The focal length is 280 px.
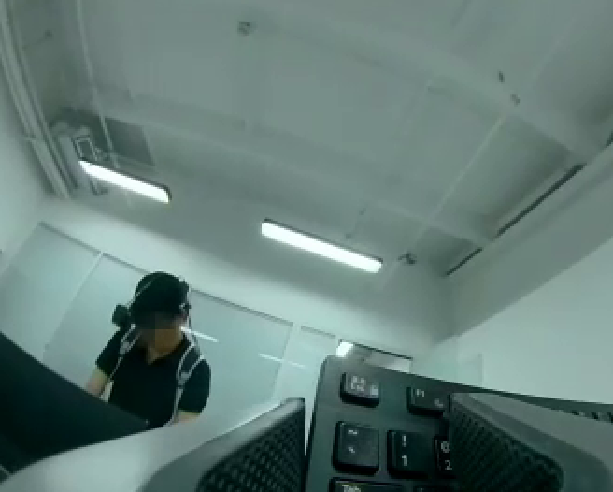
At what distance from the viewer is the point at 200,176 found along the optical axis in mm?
3522

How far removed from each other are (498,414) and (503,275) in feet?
9.89

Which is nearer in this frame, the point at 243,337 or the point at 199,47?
the point at 199,47

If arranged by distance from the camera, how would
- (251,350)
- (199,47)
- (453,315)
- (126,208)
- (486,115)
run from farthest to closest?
(126,208) > (453,315) > (251,350) > (199,47) > (486,115)

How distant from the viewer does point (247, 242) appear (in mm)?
3372

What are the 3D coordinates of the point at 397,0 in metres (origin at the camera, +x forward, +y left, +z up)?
(1.453, -0.498, 1.620)

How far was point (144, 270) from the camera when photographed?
3032 mm

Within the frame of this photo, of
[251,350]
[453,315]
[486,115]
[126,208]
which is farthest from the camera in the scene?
[126,208]

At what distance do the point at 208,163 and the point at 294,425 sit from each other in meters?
3.56

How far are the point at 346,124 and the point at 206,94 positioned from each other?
1391mm

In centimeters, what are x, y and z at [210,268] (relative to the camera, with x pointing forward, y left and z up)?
(314.5, 106.5, -24.0)

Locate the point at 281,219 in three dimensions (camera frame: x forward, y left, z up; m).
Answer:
(3.483, 0.309, 0.318)

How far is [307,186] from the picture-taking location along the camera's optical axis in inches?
121.63

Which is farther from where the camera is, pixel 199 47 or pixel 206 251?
pixel 206 251

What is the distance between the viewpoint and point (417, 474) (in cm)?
7.5

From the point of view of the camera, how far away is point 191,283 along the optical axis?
119.34 inches

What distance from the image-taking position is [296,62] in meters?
2.08

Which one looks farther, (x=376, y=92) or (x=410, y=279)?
(x=410, y=279)

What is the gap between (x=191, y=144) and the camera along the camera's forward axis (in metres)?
3.13

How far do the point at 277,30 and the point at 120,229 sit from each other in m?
2.76

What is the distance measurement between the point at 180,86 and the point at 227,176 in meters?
1.12

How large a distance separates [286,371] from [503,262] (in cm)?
248.5

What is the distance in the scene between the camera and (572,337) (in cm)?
119.4
